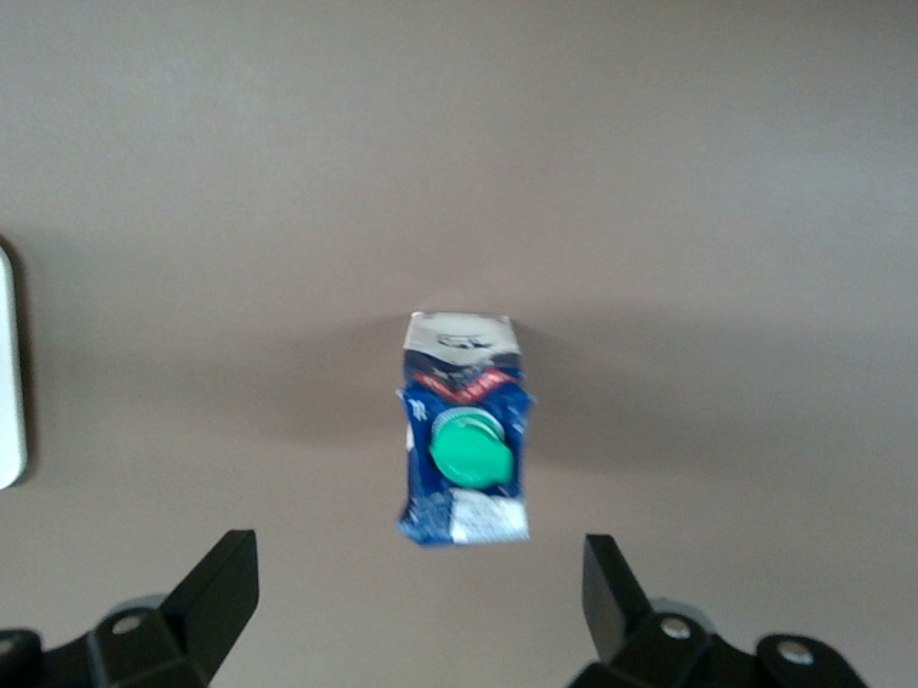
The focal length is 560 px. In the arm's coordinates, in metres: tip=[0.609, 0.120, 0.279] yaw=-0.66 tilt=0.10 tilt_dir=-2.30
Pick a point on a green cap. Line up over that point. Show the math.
Green cap: pixel (469, 452)
Going straight down, the gripper lands at: (437, 436)
Offset right in the picture: about 0.015 m
Offset up in the picture: about -0.008 m
Picture right, in the arm's axes = (cos(yaw), sin(yaw)) = (cos(-0.66), sin(-0.66)) = (0.790, -0.613)
Picture up, in the arm's axes = (-sin(yaw), cos(yaw)) = (0.613, 0.790)
Move = offset right * picture right + offset up * picture up = 0.015 * (0.790, -0.613) + (-0.008) * (0.613, 0.790) = (0.007, -0.016) m
New position = tip + move = (0.609, 0.120) + (0.007, -0.016) = (0.616, 0.104) m
Distance to move = sqrt(0.007^2 + (-0.016)^2) = 0.017 m
Lined up before the move (within 0.02 m)? 0.017 < 0.02, so yes
